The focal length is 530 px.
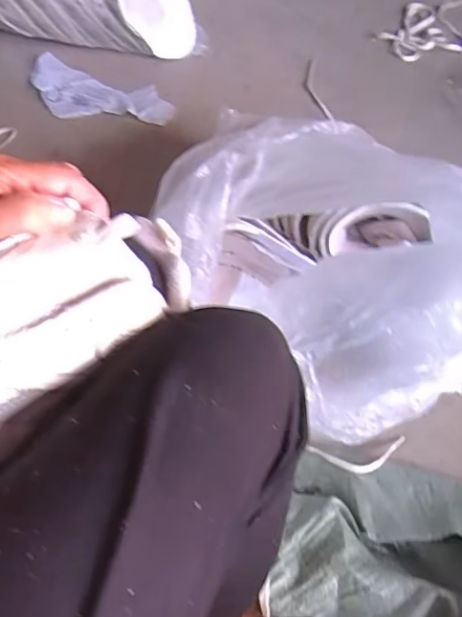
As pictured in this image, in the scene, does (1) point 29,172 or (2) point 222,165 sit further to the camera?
(2) point 222,165

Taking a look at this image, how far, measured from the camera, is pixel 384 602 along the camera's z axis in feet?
1.622

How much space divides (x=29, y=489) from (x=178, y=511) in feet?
0.218

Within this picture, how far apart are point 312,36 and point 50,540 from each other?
43.55 inches

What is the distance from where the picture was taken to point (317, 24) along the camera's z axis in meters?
1.104

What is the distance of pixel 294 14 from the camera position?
1.219 m

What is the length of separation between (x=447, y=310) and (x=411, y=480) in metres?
0.313

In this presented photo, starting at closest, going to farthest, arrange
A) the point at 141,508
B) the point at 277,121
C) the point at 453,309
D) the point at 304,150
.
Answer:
the point at 141,508 → the point at 453,309 → the point at 304,150 → the point at 277,121

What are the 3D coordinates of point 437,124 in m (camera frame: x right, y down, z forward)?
(0.366, -0.326, 0.922)

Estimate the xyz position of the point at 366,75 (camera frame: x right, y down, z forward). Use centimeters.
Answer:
(25.2, -43.3, 96.6)

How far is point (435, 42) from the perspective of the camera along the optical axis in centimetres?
97.5

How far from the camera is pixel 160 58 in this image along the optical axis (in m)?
1.042

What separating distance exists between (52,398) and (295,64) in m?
0.970

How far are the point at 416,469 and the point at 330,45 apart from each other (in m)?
0.841

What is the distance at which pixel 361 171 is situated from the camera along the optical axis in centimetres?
46.0

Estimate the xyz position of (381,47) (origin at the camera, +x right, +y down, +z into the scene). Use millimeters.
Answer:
(289, -504, 1001)

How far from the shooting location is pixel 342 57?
1.016 metres

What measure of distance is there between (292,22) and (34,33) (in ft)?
1.839

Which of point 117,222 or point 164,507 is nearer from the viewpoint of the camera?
point 164,507

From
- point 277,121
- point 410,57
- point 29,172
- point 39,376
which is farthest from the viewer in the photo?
point 410,57

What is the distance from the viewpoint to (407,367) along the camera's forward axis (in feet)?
1.358

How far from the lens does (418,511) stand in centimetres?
57.3
